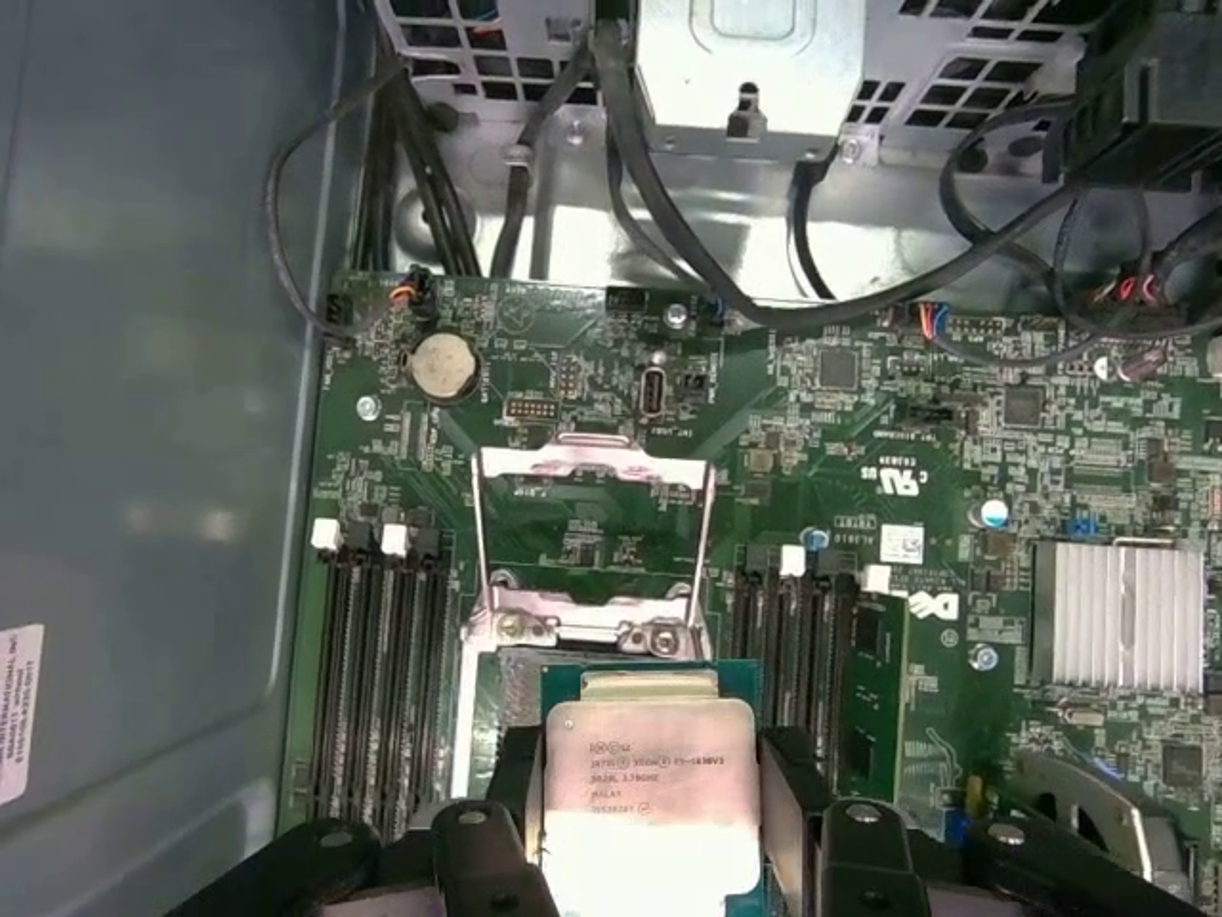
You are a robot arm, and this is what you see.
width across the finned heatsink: 4.8cm
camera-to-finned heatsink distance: 22.0cm
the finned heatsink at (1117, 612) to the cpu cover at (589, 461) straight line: 16.2cm
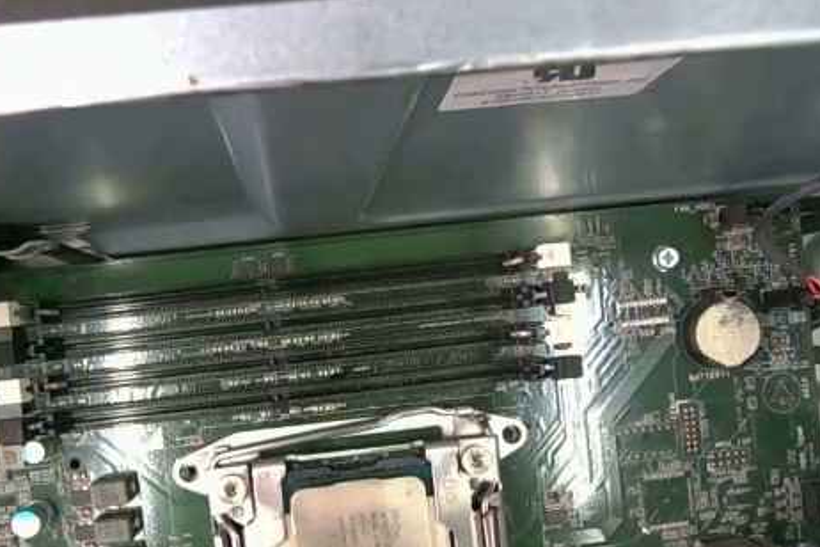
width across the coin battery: 2.3cm
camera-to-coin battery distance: 20.4cm
